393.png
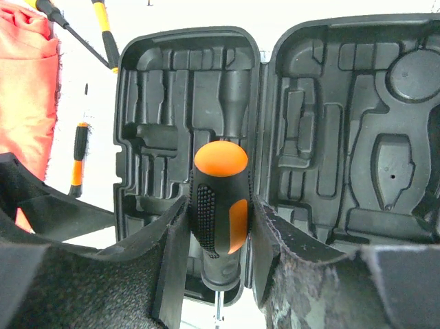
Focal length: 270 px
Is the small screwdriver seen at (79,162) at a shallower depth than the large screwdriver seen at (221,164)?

no

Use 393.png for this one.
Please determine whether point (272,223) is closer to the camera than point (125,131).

yes

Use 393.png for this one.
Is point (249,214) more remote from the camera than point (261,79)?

no

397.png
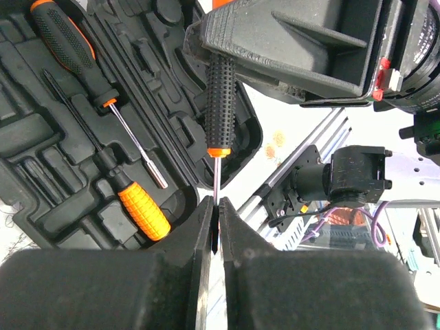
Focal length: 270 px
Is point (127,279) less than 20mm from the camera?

no

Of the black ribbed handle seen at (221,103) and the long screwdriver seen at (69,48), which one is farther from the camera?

long screwdriver

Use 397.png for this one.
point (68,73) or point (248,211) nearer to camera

point (68,73)

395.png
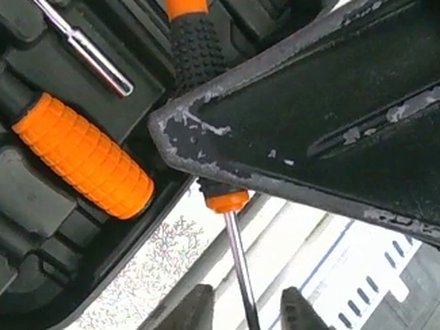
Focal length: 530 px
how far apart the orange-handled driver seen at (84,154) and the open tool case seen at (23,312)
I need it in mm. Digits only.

74

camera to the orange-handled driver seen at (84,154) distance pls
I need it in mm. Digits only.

223

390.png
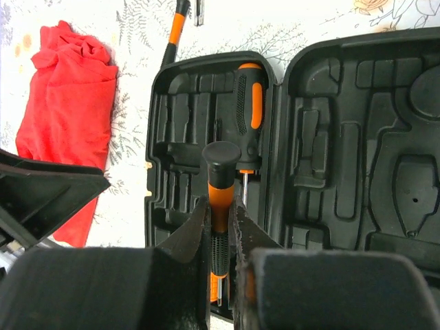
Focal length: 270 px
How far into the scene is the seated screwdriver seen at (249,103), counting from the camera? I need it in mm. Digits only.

237

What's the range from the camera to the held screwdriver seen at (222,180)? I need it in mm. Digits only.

114

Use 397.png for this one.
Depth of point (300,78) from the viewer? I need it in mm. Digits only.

120

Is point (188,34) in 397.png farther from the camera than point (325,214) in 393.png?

no

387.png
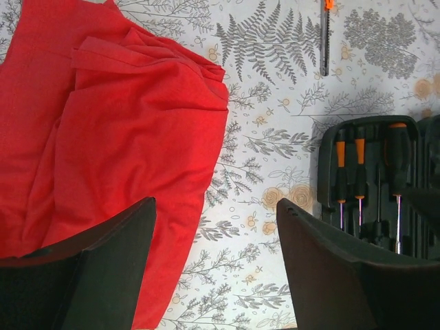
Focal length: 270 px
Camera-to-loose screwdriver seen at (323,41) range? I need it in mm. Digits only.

342

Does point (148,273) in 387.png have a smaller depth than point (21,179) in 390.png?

no

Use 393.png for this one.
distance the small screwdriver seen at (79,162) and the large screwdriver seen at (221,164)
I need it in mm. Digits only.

280

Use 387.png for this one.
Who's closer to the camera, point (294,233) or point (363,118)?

point (294,233)

